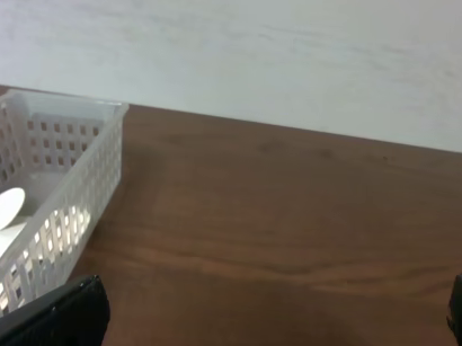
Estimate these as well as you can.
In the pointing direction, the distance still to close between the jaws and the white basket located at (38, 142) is eleven inches.
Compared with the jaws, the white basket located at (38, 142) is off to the left.
